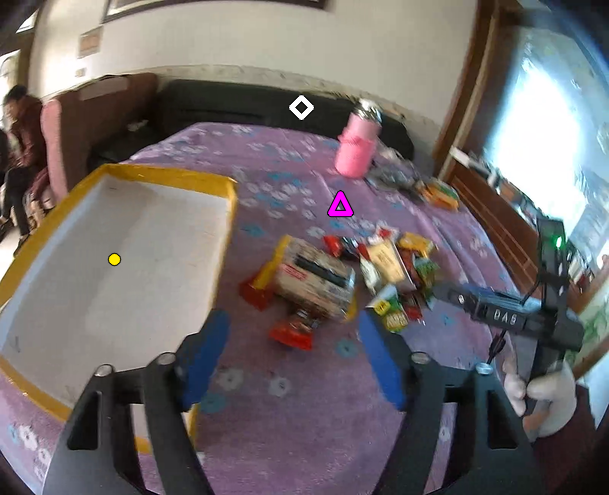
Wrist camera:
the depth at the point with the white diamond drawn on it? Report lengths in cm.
132.7 cm.
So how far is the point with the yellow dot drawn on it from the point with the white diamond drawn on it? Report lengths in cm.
148.7 cm.
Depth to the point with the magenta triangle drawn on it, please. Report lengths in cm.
39.7 cm.
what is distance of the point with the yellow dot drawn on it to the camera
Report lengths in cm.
19.9 cm.
